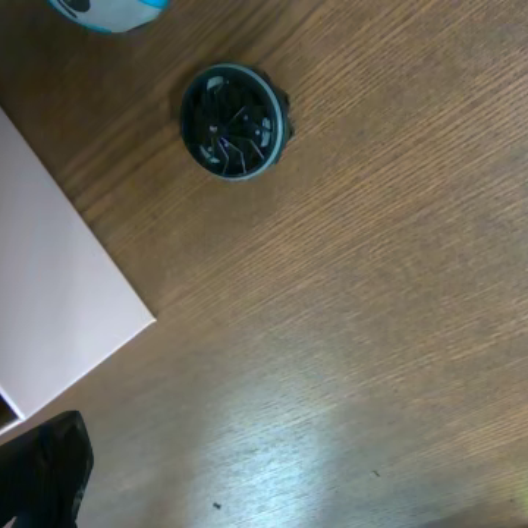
* **the small black wheel width (real):** 5.3 cm
* **the small black wheel camera range:** 22.4 cm
